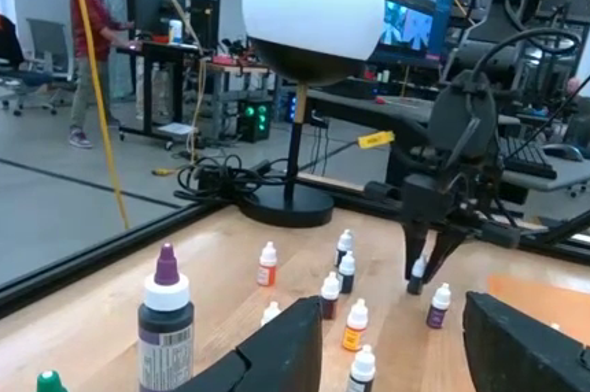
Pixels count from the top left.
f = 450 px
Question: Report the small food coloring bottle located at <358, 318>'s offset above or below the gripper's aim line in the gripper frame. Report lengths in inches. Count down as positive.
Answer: 6

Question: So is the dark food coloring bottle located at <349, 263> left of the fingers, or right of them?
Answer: left

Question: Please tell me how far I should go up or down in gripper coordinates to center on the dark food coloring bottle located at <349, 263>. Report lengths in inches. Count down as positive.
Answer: 6

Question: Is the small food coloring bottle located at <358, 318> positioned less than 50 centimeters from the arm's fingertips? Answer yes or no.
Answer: yes

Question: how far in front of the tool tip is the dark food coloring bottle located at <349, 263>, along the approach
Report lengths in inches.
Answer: 14

